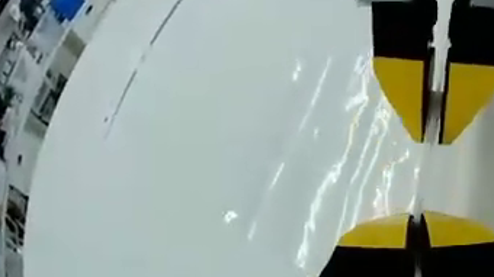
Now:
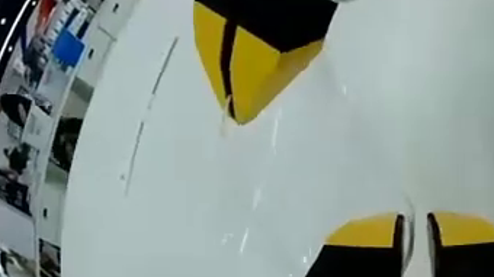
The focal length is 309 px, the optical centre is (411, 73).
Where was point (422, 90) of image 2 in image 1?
hidden
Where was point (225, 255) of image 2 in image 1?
[196, 196]
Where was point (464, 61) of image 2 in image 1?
hidden
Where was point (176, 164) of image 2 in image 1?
[163, 109]
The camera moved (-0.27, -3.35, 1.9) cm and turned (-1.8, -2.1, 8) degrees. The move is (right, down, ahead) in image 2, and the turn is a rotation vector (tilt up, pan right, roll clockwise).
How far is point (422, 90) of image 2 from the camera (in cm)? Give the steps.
Match in image 1: hidden, so can't triangulate
Estimated depth ≈ 23.0 cm
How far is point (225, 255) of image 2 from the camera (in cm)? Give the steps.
Match in image 1: (196, 196)
Lens distortion: too large to triangulate
Estimated depth ≈ 20.0 cm
